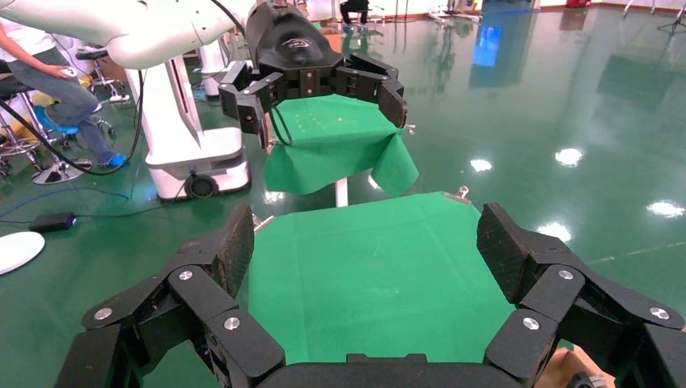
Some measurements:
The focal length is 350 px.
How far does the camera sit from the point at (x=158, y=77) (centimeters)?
68 cm
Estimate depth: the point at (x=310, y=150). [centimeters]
64 cm
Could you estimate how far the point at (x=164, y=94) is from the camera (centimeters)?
70 cm
